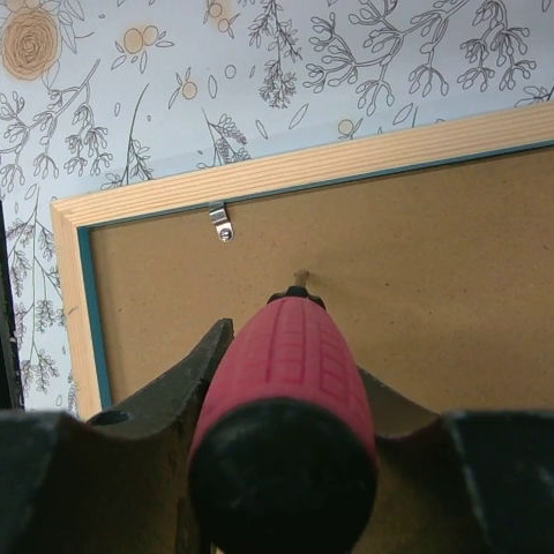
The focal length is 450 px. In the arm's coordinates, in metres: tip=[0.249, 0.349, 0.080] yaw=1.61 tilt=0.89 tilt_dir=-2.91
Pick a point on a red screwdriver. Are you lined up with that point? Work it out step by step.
Red screwdriver: at (282, 458)
Spot straight below the gripper: (297, 314)
Offset right in the picture ≈ 0.023 m, after correcting for the viewing angle (in raw pixels, the point is left of the landing spot)
Offset up in the picture ≈ -0.007 m
Picture right, in the arm's axes = (cos(yaw), sin(yaw)) = (cos(1.61), sin(1.61)) = (-0.039, 0.999)
Picture up, in the arm's axes = (-sin(yaw), cos(yaw)) = (-0.999, -0.039)
Move = offset right * picture right + offset up * picture up = 0.023 * (-0.039, 0.999) + (-0.007) * (-0.999, -0.039) = (0.006, 0.023) m
New position = tip + move = (0.249, 0.349) + (0.006, 0.023) = (0.255, 0.372) m
Distance to move = sqrt(0.006^2 + 0.023^2) = 0.024 m
Lined up (within 0.02 m)? 0.024 >= 0.02, so no
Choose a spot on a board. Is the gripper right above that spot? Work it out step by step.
Board: at (477, 282)
Spot straight below the gripper: (297, 314)
Offset right in the picture ≈ 0.077 m
Offset up in the picture ≈ 0.014 m
Picture right, in the arm's axes = (cos(yaw), sin(yaw)) = (cos(1.61), sin(1.61)) = (-0.039, 0.999)
Picture up, in the arm's axes = (-sin(yaw), cos(yaw)) = (-0.999, -0.039)
Move = offset right * picture right + offset up * picture up = 0.077 * (-0.039, 0.999) + 0.014 * (-0.999, -0.039) = (-0.017, 0.076) m
New position = tip + move = (0.249, 0.349) + (-0.017, 0.076) = (0.232, 0.425) m
Distance to move = sqrt((-0.017)^2 + 0.076^2) = 0.078 m
Lined up (within 0.02 m)? 0.078 >= 0.02, so no
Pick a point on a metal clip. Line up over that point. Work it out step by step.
Metal clip: at (218, 214)
Spot straight below the gripper: (297, 314)
Offset right in the picture ≈ -0.036 m
Offset up in the picture ≈ 0.046 m
Picture right, in the arm's axes = (cos(yaw), sin(yaw)) = (cos(1.61), sin(1.61)) = (-0.039, 0.999)
Picture up, in the arm's axes = (-sin(yaw), cos(yaw)) = (-0.999, -0.039)
Move = offset right * picture right + offset up * picture up = -0.036 * (-0.039, 0.999) + 0.046 * (-0.999, -0.039) = (-0.045, -0.038) m
New position = tip + move = (0.249, 0.349) + (-0.045, -0.038) = (0.204, 0.311) m
Distance to move = sqrt((-0.045)^2 + (-0.038)^2) = 0.059 m
Lined up before moving (within 0.02 m)? 0.059 >= 0.02, so no
